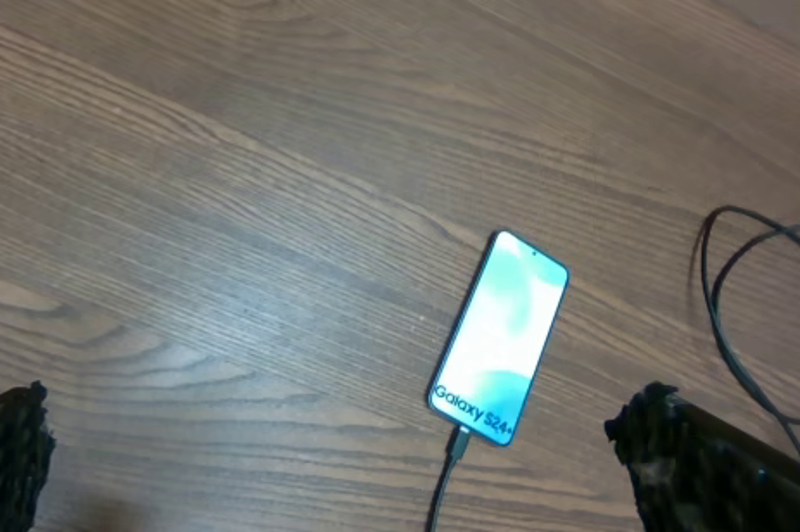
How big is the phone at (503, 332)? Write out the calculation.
Physical size ≈ 15.4 cm
Edges: (466, 426), (537, 250)
Apparent size = sqrt((537 - 466)^2 + (426 - 250)^2) = 190 px
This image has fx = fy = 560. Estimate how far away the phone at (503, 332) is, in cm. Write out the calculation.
Depth = focal length * physical size / apparent size = 560 * 15.4 / 190 = 45.4 cm
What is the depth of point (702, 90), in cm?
58.2
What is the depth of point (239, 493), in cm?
36.9
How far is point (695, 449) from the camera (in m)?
0.076
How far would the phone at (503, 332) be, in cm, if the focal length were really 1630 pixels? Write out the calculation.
Depth = focal length * physical size / apparent size = 1630 * 15.4 / 190 = 132.1 cm
